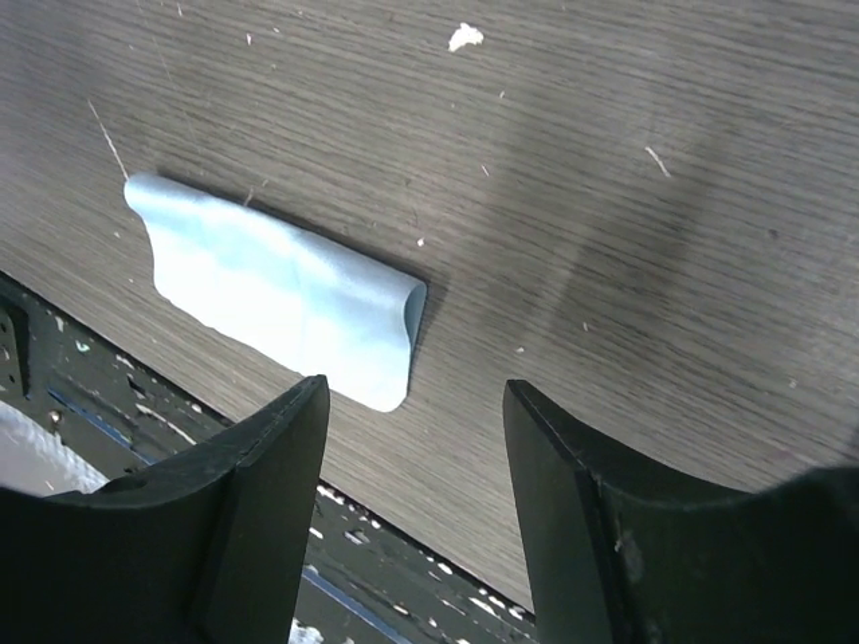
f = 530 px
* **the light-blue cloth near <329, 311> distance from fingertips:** 6.6 cm
